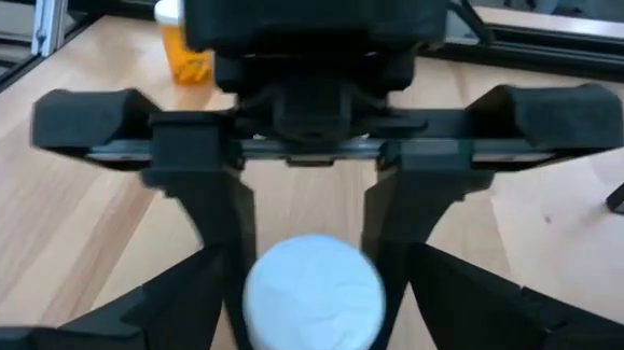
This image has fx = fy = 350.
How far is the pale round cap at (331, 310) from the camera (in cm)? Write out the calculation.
True span ≈ 3.9 cm
Edge pixels: (244, 310), (384, 310)
Apparent span = 384 - 244 = 140 px
Depth = focal length × true span / apparent span = 350 × 3.9 / 140 = 9.8 cm
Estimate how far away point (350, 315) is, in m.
0.095
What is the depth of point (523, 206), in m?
0.248
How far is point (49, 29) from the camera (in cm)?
35.6
